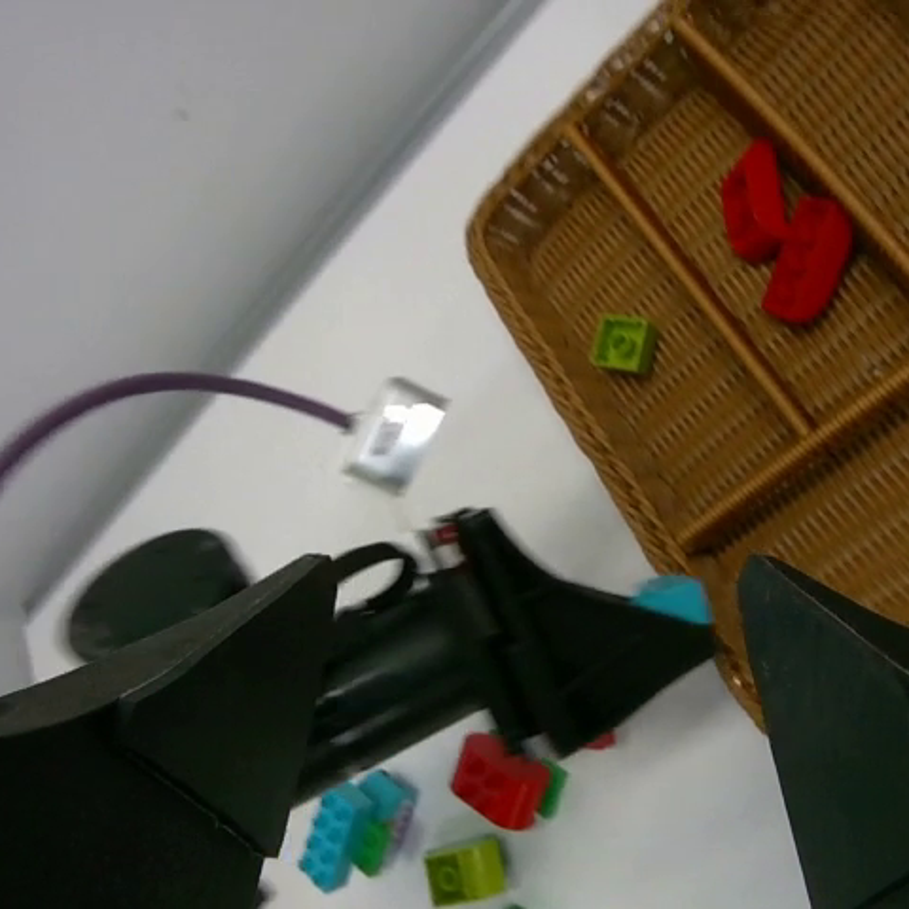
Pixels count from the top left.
How far apart are the fingertips and the green brick at pixel 623,343? Reply in plain English.
The gap between the jaw tips and the green brick at pixel 623,343 is about 33.8 cm.
